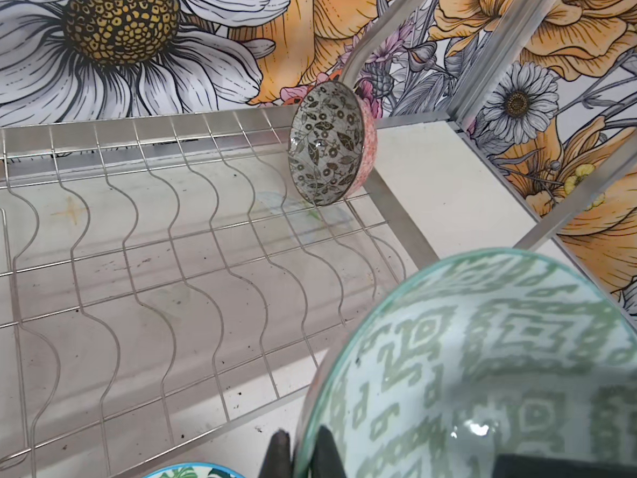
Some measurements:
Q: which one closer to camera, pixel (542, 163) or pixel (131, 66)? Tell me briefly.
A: Pixel (131, 66) is in front.
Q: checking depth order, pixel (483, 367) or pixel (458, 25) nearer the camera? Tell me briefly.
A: Going with pixel (483, 367).
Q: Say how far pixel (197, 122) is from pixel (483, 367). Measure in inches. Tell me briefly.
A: My estimate is 13.9 inches.
